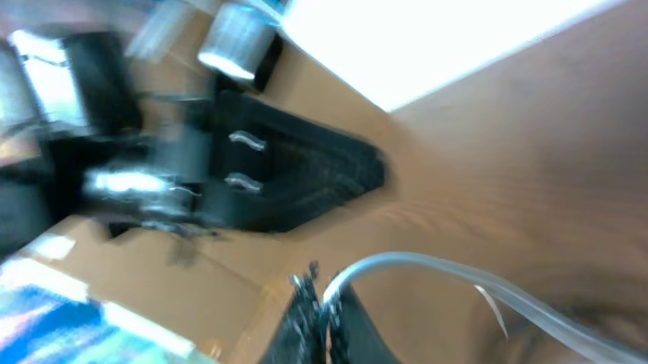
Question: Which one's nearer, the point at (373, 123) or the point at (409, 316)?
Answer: The point at (409, 316)

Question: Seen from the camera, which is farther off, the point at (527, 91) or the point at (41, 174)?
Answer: The point at (527, 91)

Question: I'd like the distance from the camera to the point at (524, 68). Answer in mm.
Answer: 513 mm

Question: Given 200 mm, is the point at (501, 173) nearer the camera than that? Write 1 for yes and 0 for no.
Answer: 0

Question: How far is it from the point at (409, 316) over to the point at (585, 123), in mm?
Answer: 279 mm

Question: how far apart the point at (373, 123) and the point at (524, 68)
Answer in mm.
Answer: 511 mm

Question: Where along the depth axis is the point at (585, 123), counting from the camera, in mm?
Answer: 363 mm

